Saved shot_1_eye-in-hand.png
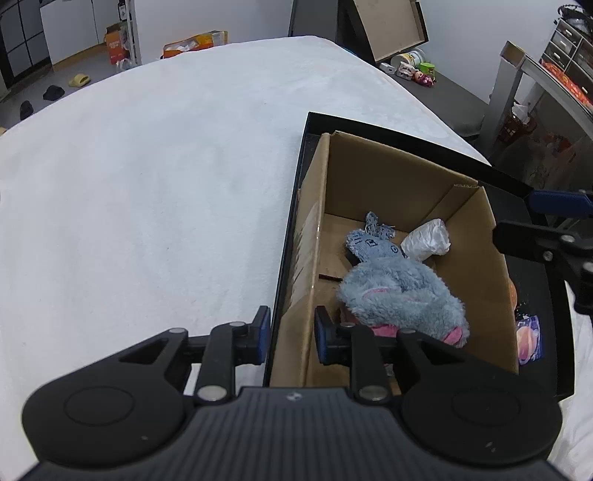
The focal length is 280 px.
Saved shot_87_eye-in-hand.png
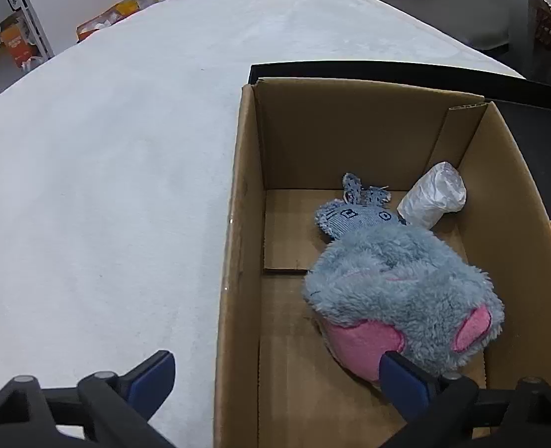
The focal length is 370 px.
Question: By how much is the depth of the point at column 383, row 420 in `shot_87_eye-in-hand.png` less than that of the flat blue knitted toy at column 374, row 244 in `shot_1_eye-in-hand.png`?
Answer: 4.9 cm

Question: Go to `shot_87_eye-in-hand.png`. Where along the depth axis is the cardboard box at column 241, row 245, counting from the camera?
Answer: 15.5 cm

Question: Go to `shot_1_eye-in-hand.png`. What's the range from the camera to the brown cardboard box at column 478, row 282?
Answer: 19.0 cm

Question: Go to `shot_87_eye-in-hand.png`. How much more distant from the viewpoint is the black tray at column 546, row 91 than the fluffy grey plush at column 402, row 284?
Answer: 17.0 cm

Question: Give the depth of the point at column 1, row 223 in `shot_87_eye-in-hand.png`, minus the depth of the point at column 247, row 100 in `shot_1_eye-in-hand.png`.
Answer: -7.8 cm

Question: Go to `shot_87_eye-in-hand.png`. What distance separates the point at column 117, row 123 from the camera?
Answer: 37.0 cm

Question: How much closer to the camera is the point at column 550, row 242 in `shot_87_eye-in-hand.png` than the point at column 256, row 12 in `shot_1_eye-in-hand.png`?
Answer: 97.9 cm

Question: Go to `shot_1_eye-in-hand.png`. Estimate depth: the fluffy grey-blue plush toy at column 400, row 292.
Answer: 16.8 cm

